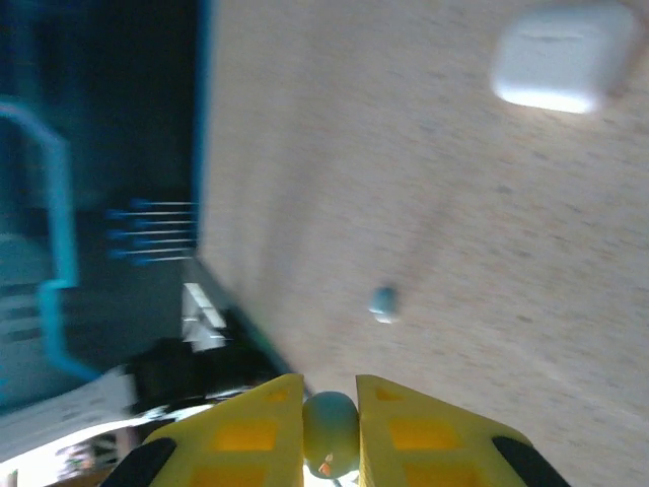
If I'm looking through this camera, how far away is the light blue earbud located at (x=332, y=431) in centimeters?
The light blue earbud located at (x=332, y=431) sits about 8.2 cm away.
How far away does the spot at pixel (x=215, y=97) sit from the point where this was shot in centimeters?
The spot at pixel (x=215, y=97) sits about 59.4 cm away.
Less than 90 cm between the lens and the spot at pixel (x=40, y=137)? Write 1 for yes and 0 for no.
1
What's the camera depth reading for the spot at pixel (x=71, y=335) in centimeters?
It's 70.7 cm away.
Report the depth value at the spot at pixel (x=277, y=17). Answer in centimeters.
42.5 cm, roughly.
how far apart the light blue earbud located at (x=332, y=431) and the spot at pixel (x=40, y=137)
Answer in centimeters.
It comes to 69.1 cm.
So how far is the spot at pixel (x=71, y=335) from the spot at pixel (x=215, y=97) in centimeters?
49.4 cm
